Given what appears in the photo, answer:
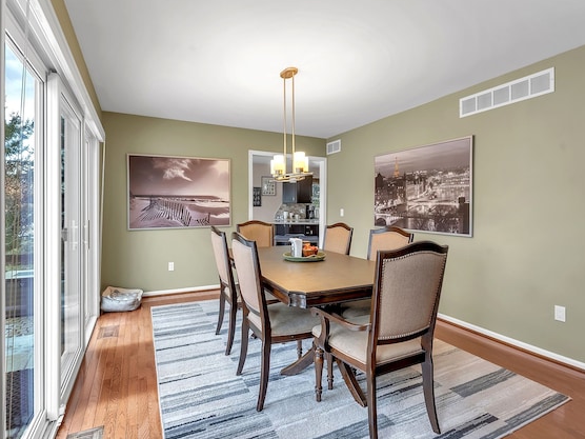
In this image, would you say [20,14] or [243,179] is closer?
[20,14]

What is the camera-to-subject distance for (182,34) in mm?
2192

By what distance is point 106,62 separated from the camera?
2605mm

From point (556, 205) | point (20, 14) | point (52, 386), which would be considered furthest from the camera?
point (556, 205)

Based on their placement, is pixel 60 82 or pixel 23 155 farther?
pixel 60 82

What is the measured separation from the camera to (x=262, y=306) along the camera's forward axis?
1905 mm

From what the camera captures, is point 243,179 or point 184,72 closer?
point 184,72

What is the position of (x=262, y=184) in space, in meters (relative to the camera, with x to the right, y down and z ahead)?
(-0.72, -0.83, 7.61)

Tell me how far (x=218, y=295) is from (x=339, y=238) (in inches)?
76.0

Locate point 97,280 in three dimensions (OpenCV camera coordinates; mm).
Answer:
(-2164, 676, 3522)

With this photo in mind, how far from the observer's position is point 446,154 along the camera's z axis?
3.41m

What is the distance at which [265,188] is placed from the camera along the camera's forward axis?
765cm

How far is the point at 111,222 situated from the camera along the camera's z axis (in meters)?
3.94

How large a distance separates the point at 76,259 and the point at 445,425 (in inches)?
109

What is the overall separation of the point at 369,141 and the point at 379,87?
133 cm

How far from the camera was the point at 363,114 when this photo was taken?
4072mm

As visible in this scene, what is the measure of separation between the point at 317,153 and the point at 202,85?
2.58 m

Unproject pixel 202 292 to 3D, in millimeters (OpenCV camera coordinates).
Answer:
(-1246, 1002, 4418)

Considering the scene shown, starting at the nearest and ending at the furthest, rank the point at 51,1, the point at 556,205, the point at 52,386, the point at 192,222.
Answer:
the point at 51,1, the point at 52,386, the point at 556,205, the point at 192,222

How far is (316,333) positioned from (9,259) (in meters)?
1.53

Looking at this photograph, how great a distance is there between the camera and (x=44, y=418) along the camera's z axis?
1700 millimetres

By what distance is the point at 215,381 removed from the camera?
2206 mm

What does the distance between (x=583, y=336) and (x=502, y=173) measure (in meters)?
1.41
